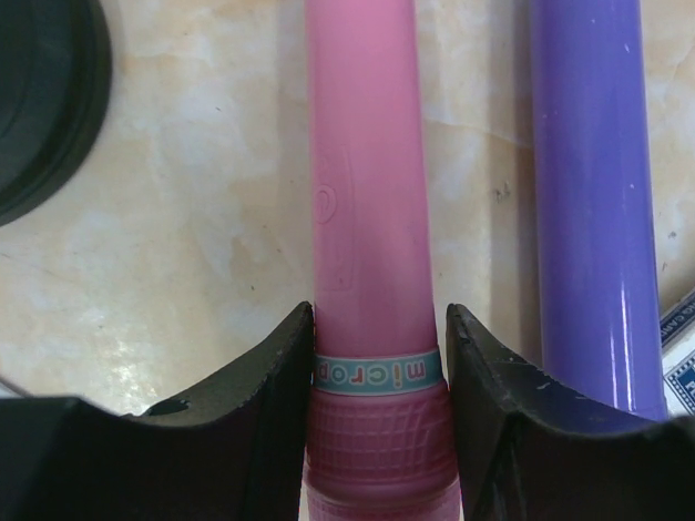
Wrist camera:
What is the Euclidean distance from the gripper fingertips to the pink microphone seen at (380, 432)?
a. 4.3 cm
b. 2.0 cm
Answer: a.
